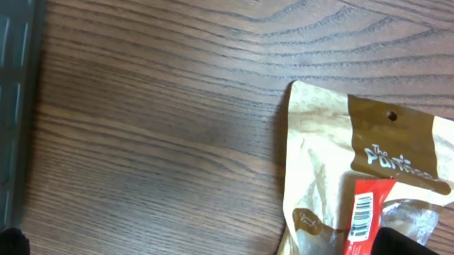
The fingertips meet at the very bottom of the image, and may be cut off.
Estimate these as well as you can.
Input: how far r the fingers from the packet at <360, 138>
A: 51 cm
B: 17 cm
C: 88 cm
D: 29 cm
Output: B
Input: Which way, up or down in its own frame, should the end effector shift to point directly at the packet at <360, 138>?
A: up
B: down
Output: B
